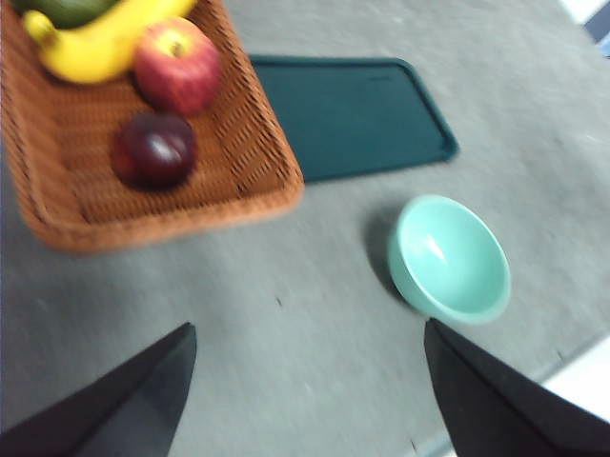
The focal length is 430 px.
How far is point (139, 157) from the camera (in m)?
0.306
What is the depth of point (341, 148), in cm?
47.5
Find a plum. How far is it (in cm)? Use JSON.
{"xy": [153, 149], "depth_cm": 30.6}
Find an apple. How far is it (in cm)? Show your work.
Pixel: (178, 65)
Edges: (146, 99), (207, 38)
Size in the image = √((207 − 146)² + (99 − 38)²) = 86 px
True size ≈ 7.1 cm
Depth = focal length × true size / size in the image = 430 × 7.1 / 86 = 35.5 cm
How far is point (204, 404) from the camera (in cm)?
30.9
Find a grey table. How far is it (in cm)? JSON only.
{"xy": [287, 362], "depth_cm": 34.6}
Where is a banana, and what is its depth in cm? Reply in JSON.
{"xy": [100, 43], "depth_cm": 34.6}
